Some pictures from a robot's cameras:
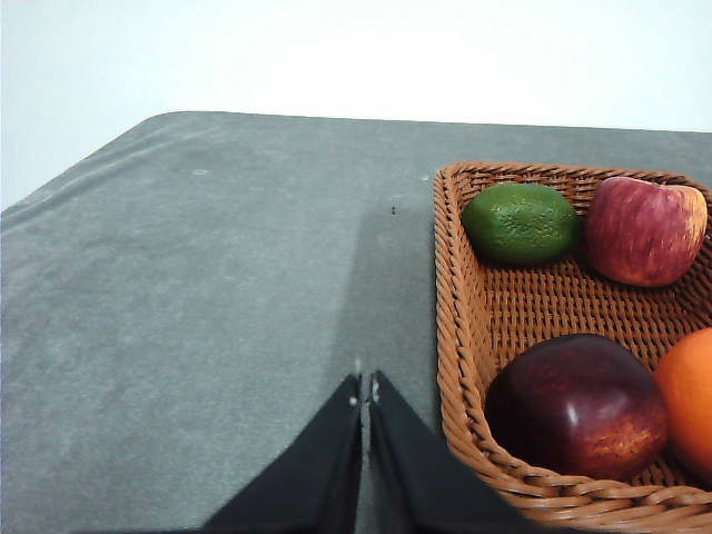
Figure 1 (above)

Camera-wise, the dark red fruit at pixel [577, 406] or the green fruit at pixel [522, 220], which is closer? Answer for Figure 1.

dark red fruit

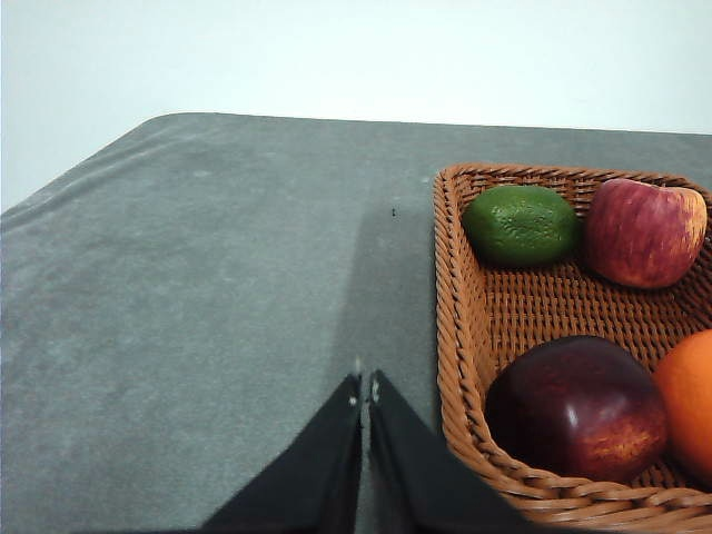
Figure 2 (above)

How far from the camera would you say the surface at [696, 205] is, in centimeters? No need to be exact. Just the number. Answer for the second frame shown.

32

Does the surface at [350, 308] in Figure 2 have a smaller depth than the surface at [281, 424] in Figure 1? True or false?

False.

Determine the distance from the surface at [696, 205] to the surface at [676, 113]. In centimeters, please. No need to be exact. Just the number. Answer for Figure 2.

45

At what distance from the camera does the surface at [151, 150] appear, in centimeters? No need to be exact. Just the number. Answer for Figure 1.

60

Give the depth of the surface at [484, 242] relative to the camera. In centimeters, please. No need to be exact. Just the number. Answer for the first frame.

35

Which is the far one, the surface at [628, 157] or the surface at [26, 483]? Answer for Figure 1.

surface at [628, 157]

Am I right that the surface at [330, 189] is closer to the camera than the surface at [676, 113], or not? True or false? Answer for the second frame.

True.

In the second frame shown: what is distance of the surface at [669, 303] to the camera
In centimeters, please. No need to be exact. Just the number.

34

